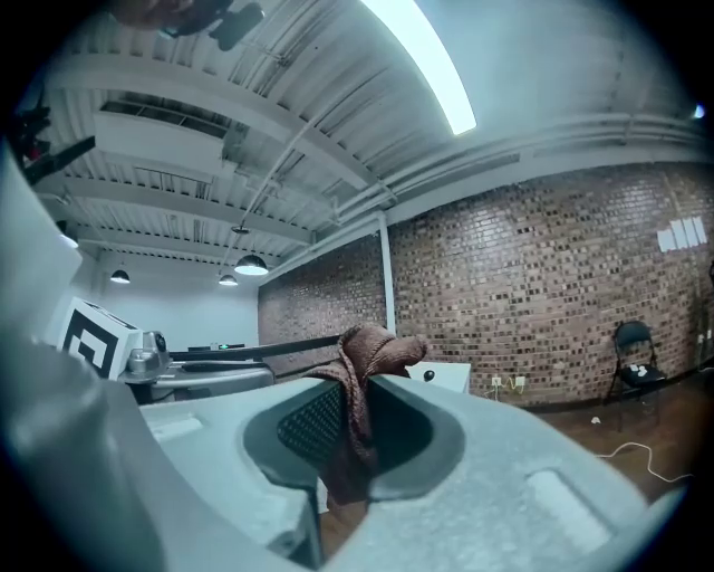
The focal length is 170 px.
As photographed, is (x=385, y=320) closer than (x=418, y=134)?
No

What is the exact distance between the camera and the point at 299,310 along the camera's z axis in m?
3.613

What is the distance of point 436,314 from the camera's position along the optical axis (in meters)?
1.781

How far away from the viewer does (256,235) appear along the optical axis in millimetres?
3269

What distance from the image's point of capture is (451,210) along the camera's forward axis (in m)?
1.727

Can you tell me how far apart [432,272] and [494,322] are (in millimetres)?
853

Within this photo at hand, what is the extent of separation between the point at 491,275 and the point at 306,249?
312.9 cm

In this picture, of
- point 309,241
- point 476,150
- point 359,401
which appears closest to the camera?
point 359,401

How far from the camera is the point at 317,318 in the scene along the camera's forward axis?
3173 mm

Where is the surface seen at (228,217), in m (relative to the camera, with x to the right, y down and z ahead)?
(-2.108, -1.132, 2.170)

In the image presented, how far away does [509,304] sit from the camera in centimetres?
130.4

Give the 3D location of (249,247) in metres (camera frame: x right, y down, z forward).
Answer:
(-2.841, -1.045, 3.806)

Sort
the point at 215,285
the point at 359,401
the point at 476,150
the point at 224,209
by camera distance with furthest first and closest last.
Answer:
the point at 215,285
the point at 224,209
the point at 476,150
the point at 359,401

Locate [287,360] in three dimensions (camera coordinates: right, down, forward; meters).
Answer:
(-1.840, 1.813, 3.869)

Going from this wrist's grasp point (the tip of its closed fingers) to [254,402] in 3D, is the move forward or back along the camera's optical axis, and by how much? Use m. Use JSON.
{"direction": "back", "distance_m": 0.049}

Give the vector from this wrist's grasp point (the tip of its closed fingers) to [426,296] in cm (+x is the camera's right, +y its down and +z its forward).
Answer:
(77.2, 4.3, 176.6)

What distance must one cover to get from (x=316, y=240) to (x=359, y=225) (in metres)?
1.353

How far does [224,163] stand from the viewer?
3.825 feet

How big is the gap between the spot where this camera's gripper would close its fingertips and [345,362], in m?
0.007

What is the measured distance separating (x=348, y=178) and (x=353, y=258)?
1234mm

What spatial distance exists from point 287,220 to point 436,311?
9.642ft

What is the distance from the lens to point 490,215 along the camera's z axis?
1.441 metres

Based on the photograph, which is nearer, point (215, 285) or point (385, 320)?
point (385, 320)

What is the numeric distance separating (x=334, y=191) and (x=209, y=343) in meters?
5.261

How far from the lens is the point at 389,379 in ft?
0.301

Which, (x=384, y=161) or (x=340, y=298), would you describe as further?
(x=340, y=298)

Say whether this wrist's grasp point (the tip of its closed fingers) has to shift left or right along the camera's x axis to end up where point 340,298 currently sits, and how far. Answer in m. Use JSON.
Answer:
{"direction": "left", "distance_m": 0.319}
